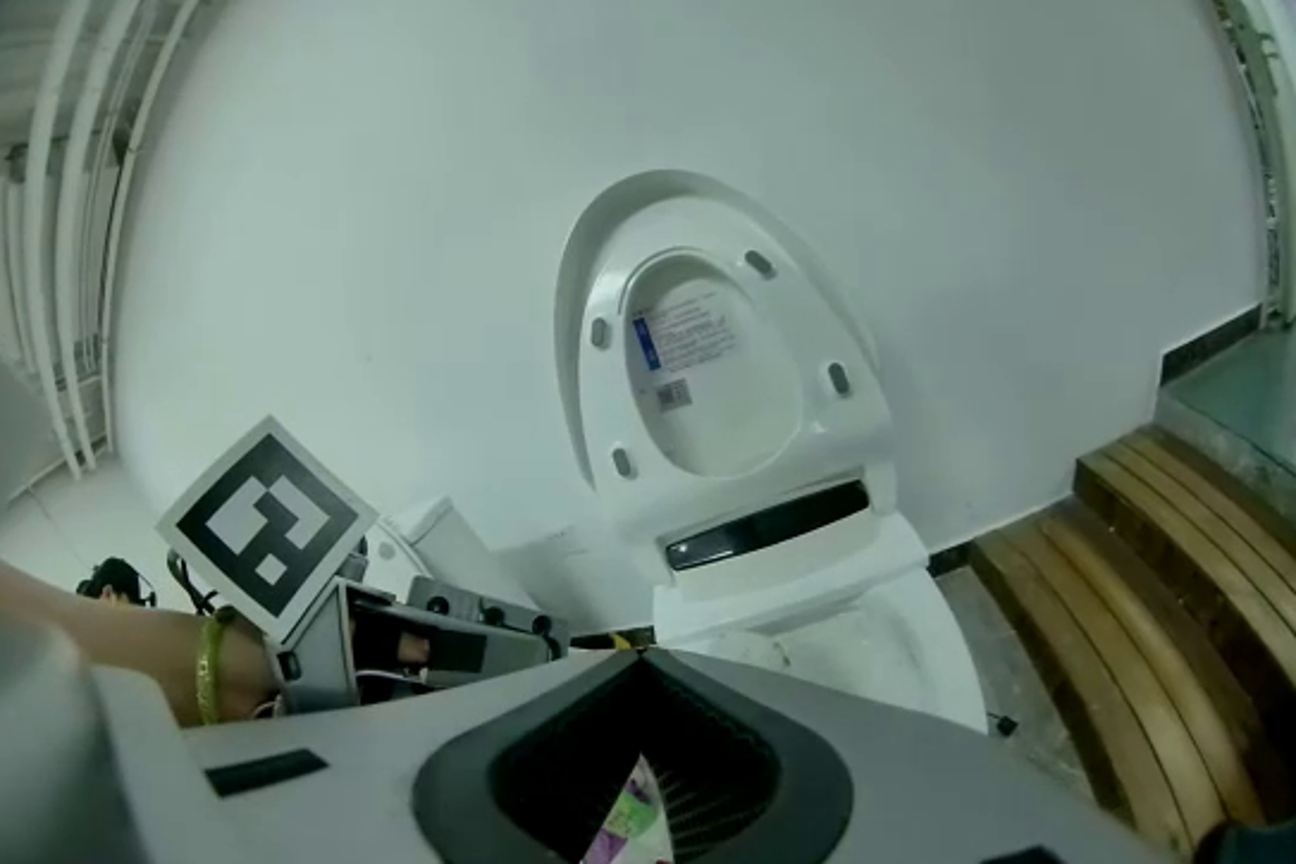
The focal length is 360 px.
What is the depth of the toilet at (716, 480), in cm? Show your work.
Actual size ≈ 39.7 cm
Edge pixels: (603, 516), (890, 427)
Size in the image = sqrt((890 - 603)^2 + (516 - 427)^2) = 300 px
Depth = focal length * actual size / size in the image = 360 * 39.7 / 300 = 47.6 cm
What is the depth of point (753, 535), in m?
0.491
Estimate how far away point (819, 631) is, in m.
0.537
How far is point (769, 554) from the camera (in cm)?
48.1
